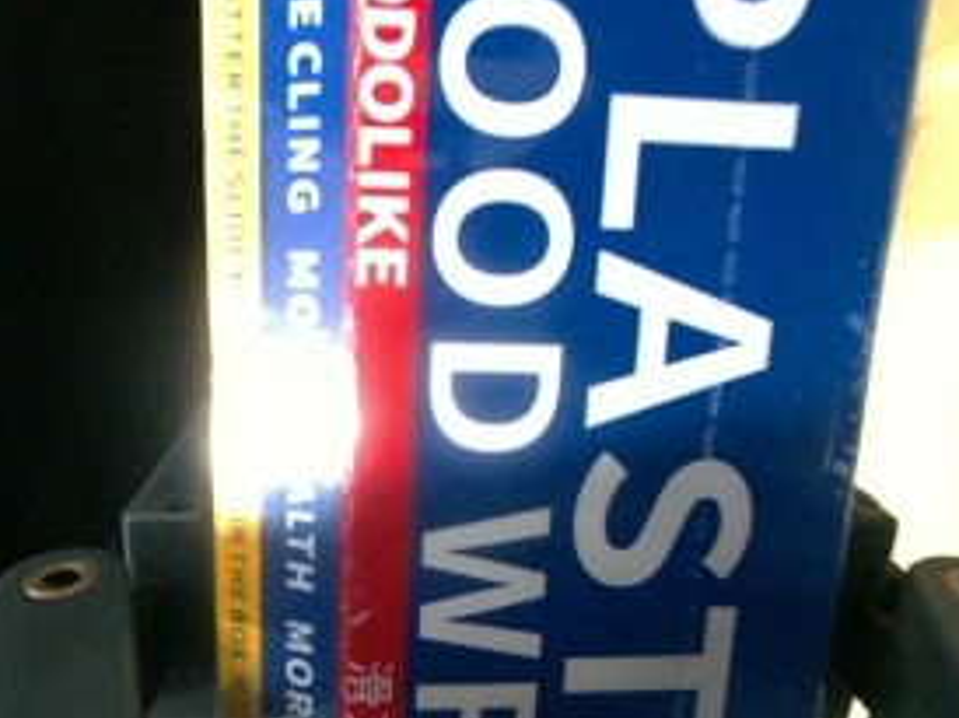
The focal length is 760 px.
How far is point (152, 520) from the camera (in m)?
0.08
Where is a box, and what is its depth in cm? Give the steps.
Position in the image: (551, 187)
Edge pixels: (215, 409), (859, 409)
Size in the image = 859 - 215 = 644 px
Physical size ≈ 5.5 cm
Depth = focal length · physical size / size in the image = 760 · 5.5 / 644 = 6.5 cm
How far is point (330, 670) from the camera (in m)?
0.07
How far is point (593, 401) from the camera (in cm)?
6.4
